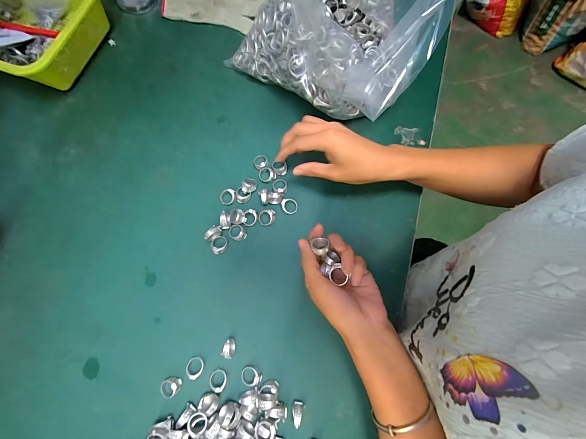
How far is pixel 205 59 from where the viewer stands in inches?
18.26

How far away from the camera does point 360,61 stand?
1.207ft

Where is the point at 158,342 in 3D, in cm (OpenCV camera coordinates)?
(-16.4, 15.1, 34.4)

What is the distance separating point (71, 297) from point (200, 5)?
19.40 inches

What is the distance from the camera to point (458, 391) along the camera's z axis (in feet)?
0.603

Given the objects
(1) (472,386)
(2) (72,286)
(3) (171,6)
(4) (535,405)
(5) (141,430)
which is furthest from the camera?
(3) (171,6)

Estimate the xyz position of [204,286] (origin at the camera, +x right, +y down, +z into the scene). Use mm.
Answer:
(-114, 86, 365)

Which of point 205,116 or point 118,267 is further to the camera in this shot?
point 205,116

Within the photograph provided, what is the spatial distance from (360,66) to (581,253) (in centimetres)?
30.4

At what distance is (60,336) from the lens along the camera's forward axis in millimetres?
349

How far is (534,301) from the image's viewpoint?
17.7cm

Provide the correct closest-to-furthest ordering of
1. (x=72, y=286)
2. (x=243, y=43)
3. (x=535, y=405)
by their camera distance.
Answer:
1. (x=535, y=405)
2. (x=72, y=286)
3. (x=243, y=43)

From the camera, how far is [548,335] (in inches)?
6.32

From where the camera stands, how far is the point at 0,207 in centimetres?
40.2

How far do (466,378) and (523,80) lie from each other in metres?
1.678

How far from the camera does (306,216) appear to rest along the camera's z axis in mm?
380

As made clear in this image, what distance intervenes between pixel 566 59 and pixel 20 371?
2072 mm

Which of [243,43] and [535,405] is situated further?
[243,43]

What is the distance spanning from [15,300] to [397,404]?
0.481 meters

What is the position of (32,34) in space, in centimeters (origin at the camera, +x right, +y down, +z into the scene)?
(-42.8, -30.5, 46.3)

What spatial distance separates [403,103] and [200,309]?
407mm

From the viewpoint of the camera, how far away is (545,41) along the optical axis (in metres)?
1.319

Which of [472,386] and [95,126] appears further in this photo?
[95,126]
